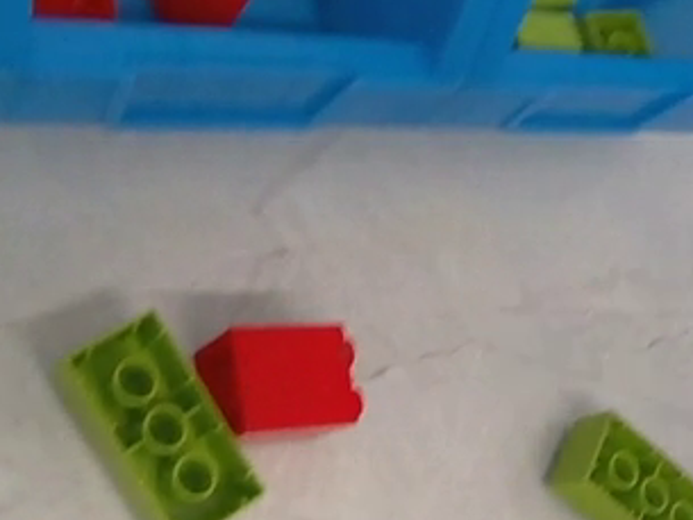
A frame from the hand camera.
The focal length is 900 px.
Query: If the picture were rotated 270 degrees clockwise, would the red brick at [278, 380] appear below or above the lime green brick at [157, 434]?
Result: above
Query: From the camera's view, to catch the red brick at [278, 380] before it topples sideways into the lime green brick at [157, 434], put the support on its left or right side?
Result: left
